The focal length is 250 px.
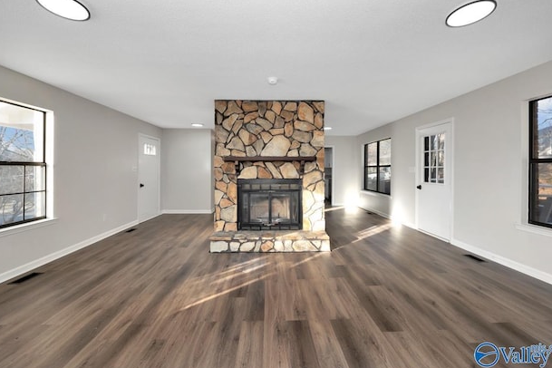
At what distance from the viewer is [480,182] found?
3.49m

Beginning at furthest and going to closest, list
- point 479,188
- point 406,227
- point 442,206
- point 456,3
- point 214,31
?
point 406,227 → point 442,206 → point 479,188 → point 214,31 → point 456,3

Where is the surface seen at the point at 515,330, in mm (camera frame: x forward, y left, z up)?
(1890, -1796, -1098)

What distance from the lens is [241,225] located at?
4.09 m

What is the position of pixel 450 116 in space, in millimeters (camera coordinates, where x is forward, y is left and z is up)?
(4018, -2798, 1079)

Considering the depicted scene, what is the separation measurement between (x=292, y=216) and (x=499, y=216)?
2.74 m

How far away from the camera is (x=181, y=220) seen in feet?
19.4

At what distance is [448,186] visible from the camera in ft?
13.6

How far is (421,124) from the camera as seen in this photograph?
15.6 ft

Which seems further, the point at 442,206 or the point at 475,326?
the point at 442,206

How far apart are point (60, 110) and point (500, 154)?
584 cm

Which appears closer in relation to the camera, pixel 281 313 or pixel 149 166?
pixel 281 313

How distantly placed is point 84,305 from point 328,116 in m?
4.70

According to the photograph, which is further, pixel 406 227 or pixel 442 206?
pixel 406 227

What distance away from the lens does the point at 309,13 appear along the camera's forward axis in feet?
5.86

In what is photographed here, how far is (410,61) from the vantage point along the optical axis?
2558 mm

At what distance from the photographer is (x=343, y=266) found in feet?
10.4

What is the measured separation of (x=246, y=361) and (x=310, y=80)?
9.42ft

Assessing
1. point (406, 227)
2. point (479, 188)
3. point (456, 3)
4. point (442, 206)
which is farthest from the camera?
point (406, 227)

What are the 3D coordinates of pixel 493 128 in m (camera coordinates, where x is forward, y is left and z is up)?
(3.28, -2.84, 0.73)

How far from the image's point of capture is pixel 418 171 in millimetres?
4914

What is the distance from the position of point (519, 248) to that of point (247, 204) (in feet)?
11.5

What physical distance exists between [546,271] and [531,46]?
2.28 meters
